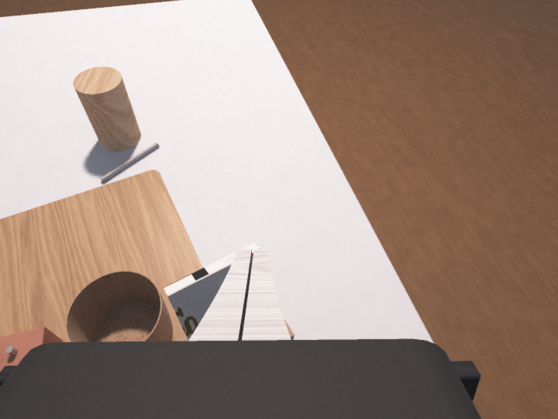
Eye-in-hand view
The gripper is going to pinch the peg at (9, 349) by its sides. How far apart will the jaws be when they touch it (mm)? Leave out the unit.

5

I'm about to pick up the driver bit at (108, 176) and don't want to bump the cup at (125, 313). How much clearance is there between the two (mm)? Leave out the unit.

163

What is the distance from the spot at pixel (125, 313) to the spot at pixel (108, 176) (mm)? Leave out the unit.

183

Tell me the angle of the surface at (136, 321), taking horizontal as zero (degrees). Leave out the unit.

0

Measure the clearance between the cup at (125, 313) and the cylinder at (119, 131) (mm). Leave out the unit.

212

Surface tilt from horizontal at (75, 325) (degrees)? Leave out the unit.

89

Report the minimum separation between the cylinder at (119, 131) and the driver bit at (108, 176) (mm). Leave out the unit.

20

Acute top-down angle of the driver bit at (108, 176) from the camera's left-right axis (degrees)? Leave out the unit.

50

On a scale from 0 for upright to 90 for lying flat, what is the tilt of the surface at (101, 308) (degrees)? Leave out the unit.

3

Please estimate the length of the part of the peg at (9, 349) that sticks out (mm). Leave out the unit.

8

